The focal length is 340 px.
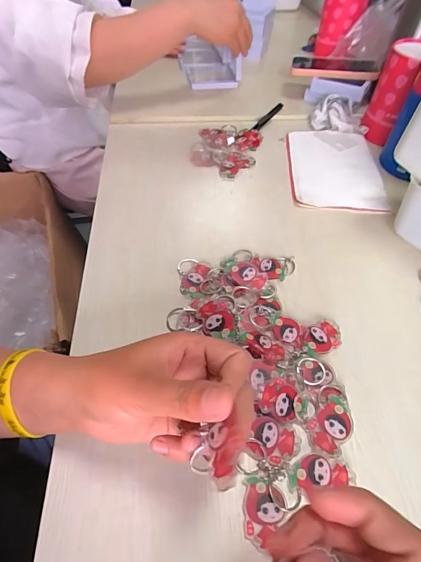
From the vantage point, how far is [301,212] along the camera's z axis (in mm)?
437

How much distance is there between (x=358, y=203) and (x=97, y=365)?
1.271 feet

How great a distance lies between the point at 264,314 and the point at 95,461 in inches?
7.40

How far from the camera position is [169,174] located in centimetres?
48.1

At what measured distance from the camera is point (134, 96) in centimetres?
60.8

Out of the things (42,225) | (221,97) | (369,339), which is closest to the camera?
(369,339)

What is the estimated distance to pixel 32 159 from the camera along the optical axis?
2.429 ft

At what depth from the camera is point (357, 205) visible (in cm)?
44.6

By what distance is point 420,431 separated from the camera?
277mm

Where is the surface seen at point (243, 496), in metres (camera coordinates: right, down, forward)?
(0.024, 0.153, 0.239)

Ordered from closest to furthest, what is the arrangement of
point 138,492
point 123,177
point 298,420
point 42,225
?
point 138,492, point 298,420, point 123,177, point 42,225

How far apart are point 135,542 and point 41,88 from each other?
1.980ft

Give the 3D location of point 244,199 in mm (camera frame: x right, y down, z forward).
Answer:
(45, -109, 449)

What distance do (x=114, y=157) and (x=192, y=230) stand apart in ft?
0.635

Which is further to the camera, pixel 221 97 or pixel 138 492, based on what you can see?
pixel 221 97

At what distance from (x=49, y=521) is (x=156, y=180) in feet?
1.286

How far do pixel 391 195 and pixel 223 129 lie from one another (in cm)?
27.8

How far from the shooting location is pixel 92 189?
772 mm

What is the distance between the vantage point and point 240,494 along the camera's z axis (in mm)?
240

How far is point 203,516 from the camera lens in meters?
0.232

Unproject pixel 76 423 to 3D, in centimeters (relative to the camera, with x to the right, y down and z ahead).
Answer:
(-8.8, 9.3, 22.0)

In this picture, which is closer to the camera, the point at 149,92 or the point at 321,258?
the point at 321,258
